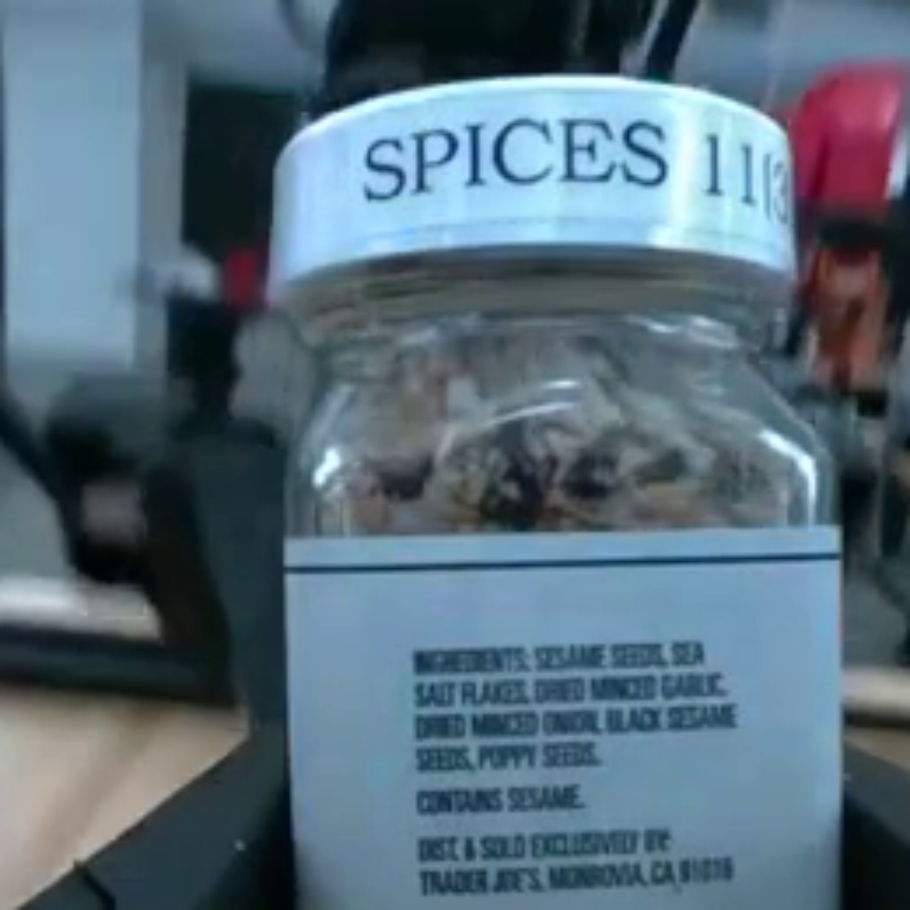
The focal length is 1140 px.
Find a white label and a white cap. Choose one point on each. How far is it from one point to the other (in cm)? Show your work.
White label: at (568, 708), depth ≈ 8.0 cm
White cap: at (551, 166), depth ≈ 8.0 cm
Gap across the image ≈ 3.8 cm
Depth gap = 8.0 - 8.0 = 0.0 cm
Straight-line distance = √(gap across the image² + depth gap²) = √(3.8² + 0.0²) = 3.8 cm
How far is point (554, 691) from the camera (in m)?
0.080
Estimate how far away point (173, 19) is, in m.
4.451
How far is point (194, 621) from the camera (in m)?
0.251
